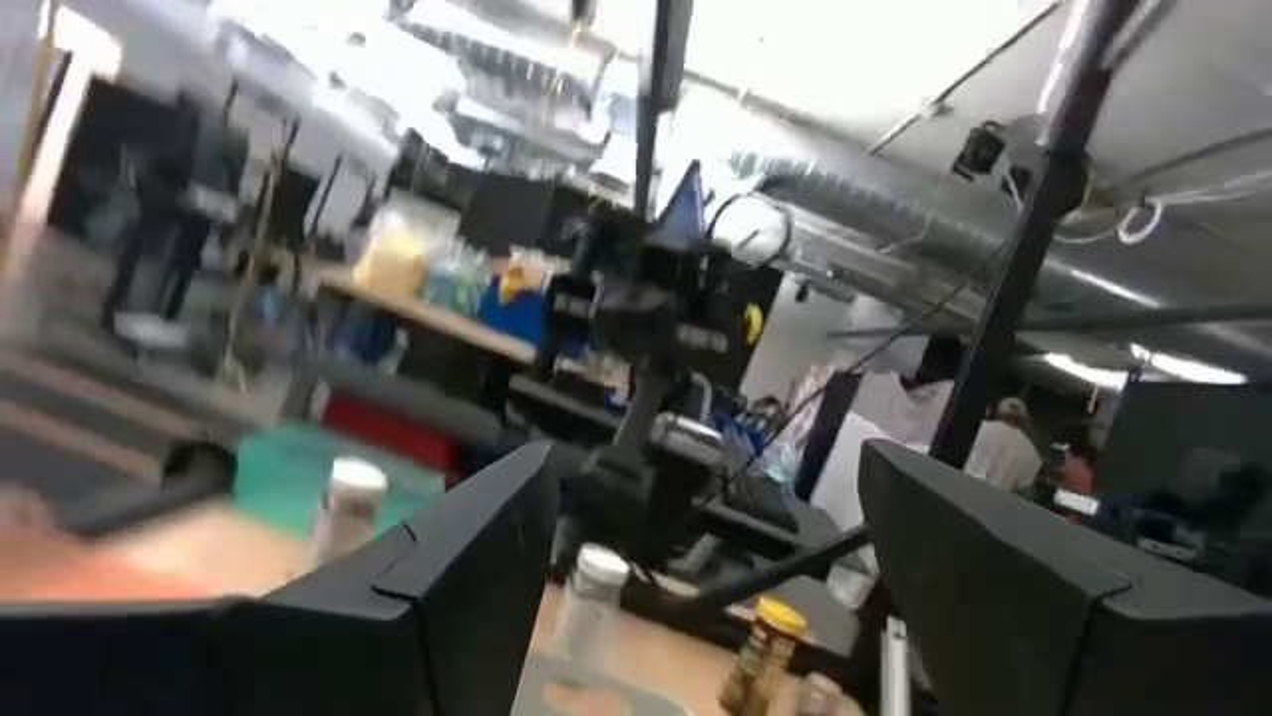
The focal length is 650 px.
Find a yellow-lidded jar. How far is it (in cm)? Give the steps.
Position in the image: (780, 627)
Endpoints: (740, 651), (784, 669)
Apparent size = sqrt((784 - 740)^2 + (669 - 651)^2) = 48 px
True size: about 4.3 cm
Distance = focal length * true size / apparent size = 650 * 4.3 / 48 = 58.2 cm
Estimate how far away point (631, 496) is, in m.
0.74
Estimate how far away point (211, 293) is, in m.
3.99
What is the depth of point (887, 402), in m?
5.18
